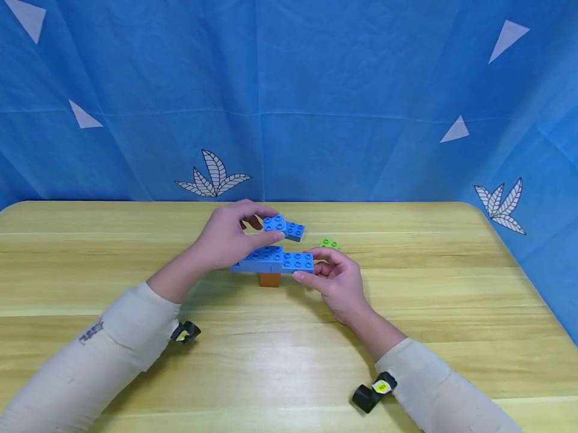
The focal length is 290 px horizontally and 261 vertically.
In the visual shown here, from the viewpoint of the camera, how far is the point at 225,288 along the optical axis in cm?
49.2

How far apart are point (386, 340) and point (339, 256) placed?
0.140 meters

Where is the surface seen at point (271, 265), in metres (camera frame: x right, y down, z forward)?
(-0.026, 0.082, 0.438)

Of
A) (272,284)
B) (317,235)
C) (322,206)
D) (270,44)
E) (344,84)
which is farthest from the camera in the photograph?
(322,206)

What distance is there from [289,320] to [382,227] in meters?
0.288

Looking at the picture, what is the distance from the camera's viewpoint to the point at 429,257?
56.3 centimetres

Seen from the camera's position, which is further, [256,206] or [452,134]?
[452,134]

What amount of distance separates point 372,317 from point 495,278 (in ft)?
0.954

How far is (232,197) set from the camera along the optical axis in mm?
624

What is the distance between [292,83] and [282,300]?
379mm

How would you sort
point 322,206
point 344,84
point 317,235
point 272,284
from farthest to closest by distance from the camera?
point 322,206
point 317,235
point 272,284
point 344,84

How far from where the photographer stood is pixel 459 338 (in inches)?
18.32

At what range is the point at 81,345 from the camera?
0.960 ft

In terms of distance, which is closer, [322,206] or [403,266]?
[403,266]

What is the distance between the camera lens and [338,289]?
16.57 inches

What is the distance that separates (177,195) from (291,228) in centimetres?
25.5

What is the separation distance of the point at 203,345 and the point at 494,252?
564 mm

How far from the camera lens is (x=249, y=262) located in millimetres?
430

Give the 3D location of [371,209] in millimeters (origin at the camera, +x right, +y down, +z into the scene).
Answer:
(182, -18, 662)

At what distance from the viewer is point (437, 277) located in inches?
21.07

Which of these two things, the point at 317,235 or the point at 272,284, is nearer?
the point at 272,284

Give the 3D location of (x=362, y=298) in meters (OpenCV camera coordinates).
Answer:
(0.107, 0.134, 0.435)

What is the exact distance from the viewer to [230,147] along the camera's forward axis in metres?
0.524
